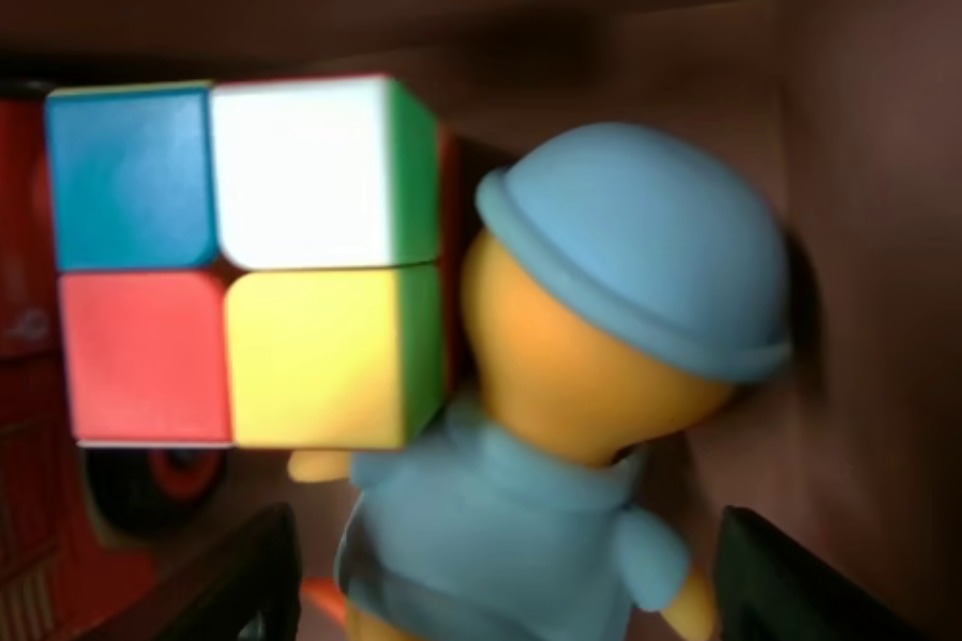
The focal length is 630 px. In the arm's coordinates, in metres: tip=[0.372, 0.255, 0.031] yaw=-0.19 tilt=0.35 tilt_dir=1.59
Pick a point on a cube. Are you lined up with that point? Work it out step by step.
Cube: pixel (335, 353)
Going straight down, the gripper lands at: (515, 512)
Gap right in the picture ≈ -0.023 m
Gap up in the picture ≈ 0.029 m
Picture right, in the arm's axes = (cos(yaw), sin(yaw)) = (cos(-0.19), sin(-0.19)) = (0.982, -0.189)
Picture up, in the arm's axes = (-sin(yaw), cos(yaw)) = (0.189, 0.982)
Move = gap right × picture right + gap up × picture up = -0.023 × (0.982, -0.189) + 0.029 × (0.189, 0.982) = (-0.017, 0.033) m
Goal = tip + move = (0.372, 0.255) + (-0.017, 0.033) = (0.355, 0.288) m
Distance to move = √((-0.017)² + 0.033²) = 0.037 m
Lined up (within 0.02 m)? 0.037 ≥ 0.02, so no
